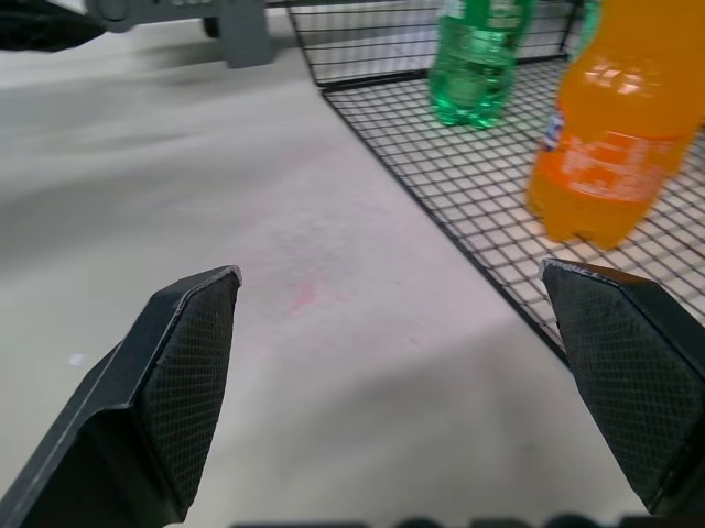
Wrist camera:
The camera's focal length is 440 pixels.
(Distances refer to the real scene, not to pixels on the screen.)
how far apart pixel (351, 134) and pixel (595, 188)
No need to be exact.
16 centimetres
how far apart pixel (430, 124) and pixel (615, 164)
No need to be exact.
15 centimetres
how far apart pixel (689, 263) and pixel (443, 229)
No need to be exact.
12 centimetres
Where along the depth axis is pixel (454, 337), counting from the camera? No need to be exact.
18 centimetres
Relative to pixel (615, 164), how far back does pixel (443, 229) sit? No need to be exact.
4 centimetres
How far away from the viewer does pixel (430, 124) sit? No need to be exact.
31 centimetres
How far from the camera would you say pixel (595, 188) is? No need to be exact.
20 centimetres
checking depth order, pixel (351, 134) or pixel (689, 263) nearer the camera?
pixel (689, 263)
